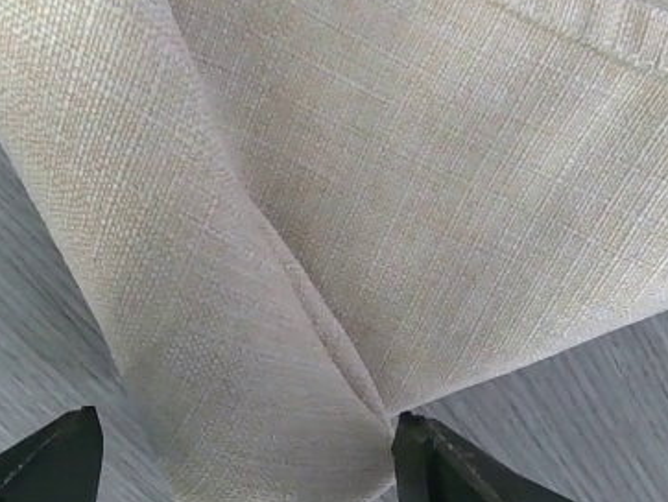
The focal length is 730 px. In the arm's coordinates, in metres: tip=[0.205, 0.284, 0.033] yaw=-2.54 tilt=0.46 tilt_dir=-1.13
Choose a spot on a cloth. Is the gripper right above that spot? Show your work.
Cloth: at (353, 157)
Going straight down, the gripper lands at: (249, 433)
Gap right in the image ≈ 0.022 m
Gap up in the image ≈ 0.054 m
Image right, in the arm's axes = (cos(yaw), sin(yaw)) = (cos(-2.54), sin(-2.54)) = (-0.824, -0.566)
Image up, in the arm's axes = (-sin(yaw), cos(yaw)) = (0.566, -0.824)
Move = gap right · image right + gap up · image up = 0.022 · (-0.824, -0.566) + 0.054 · (0.566, -0.824) = (0.012, -0.057) m
Target = tip + move = (0.205, 0.284) + (0.012, -0.057) = (0.217, 0.227) m
Distance to move = √(0.012² + (-0.057)²) = 0.058 m
Lined up (within 0.02 m)? 0.058 ≥ 0.02, so no
